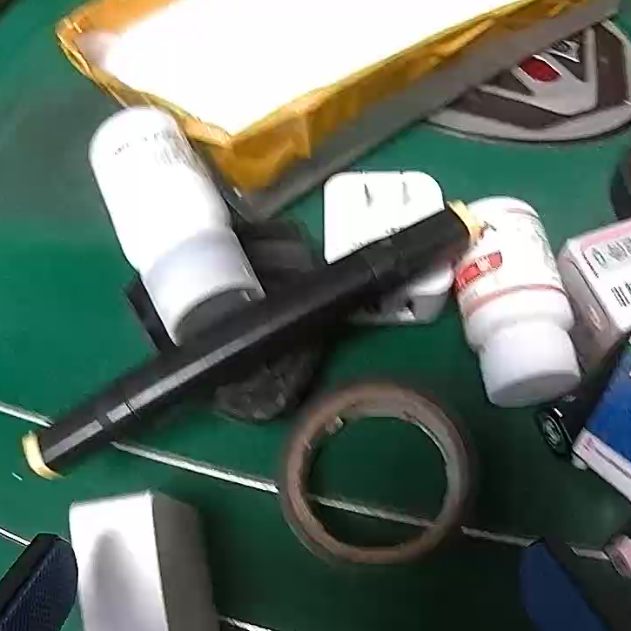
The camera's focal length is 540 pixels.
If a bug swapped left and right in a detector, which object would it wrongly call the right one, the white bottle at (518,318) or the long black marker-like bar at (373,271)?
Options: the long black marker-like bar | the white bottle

the long black marker-like bar

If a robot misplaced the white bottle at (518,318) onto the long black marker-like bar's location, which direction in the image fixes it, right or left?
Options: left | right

right

